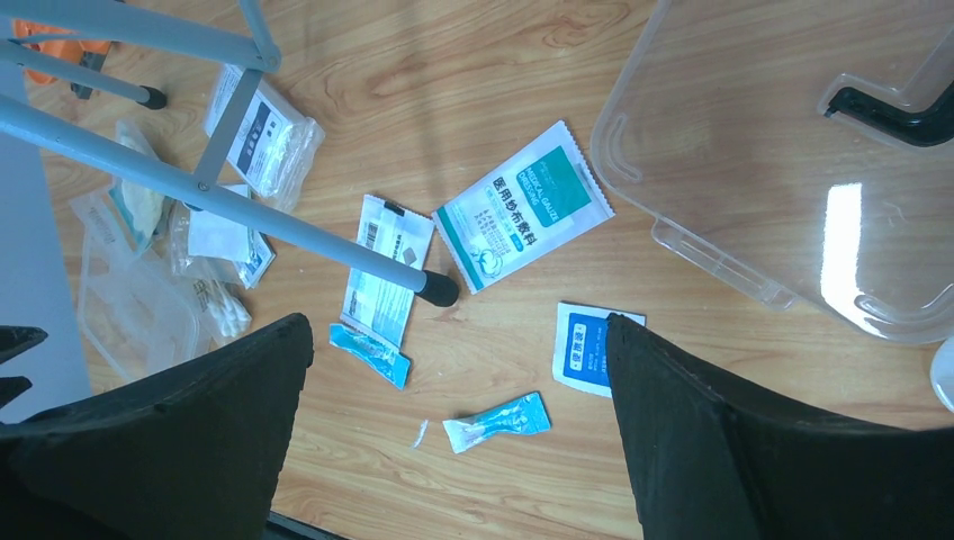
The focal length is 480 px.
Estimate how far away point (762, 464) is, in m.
0.07
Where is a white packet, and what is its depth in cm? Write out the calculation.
Pixel: (534, 203)
Opposite edges: (496, 168), (544, 253)
Size in pixels = sqrt((544 - 496)^2 + (253 - 168)^2) = 98 px
True size: about 5.8 cm
Depth = focal length * true size / size in pixels = 480 * 5.8 / 98 = 28.4 cm
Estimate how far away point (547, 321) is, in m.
0.29
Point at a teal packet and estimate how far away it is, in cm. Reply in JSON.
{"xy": [518, 419], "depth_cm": 30.4}
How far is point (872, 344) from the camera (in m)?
0.21
